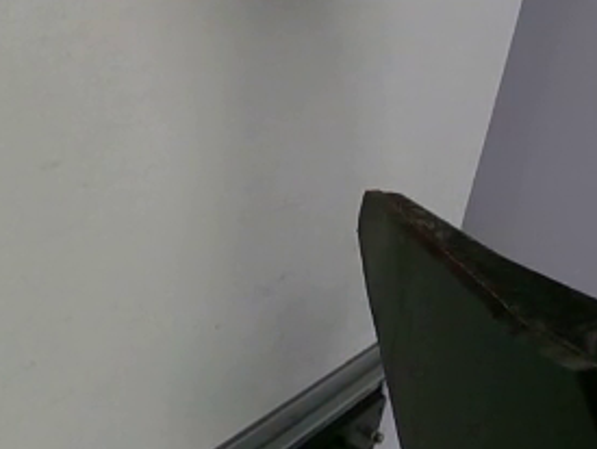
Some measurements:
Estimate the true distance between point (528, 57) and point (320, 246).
Around 376 mm.

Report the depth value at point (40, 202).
325 mm from the camera.

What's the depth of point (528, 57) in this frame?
Roughly 835 mm from the viewpoint.

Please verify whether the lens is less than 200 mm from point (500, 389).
yep

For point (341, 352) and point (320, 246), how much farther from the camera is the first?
Close to 100 mm.

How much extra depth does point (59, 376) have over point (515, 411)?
Looks like 283 mm.

